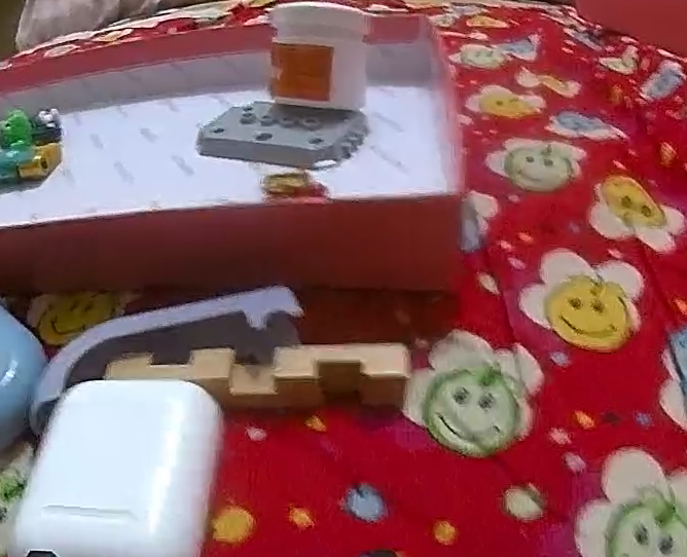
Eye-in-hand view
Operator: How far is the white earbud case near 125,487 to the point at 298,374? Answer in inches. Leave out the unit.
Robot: 2.0
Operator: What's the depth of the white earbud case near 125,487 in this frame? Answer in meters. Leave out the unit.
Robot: 0.118
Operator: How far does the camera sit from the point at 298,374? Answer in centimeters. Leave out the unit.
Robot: 15.0
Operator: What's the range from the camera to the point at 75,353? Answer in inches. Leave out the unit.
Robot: 5.9
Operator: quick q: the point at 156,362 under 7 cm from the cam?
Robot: Nope.
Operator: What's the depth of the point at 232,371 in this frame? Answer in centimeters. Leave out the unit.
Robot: 15.4
